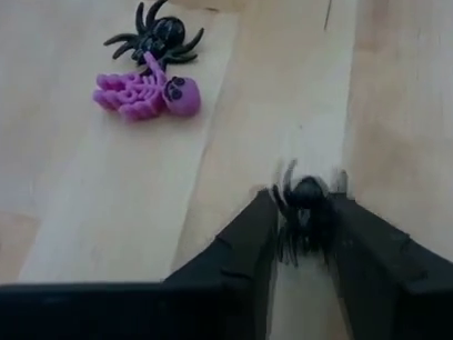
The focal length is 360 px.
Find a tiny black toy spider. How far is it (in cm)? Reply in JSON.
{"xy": [159, 38], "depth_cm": 13.2}
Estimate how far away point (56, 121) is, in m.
0.123
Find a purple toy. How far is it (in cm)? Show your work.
Pixel: (134, 96)
Endpoints: (96, 90), (194, 82)
Apparent size = sqrt((194 - 96)**2 + (90 - 82)**2) = 98 px
True size ~ 3.3 cm
Distance from the camera = focal length * true size / apparent size = 360 * 3.3 / 98 = 12.1 cm
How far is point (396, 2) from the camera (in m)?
0.149
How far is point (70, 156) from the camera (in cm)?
11.8
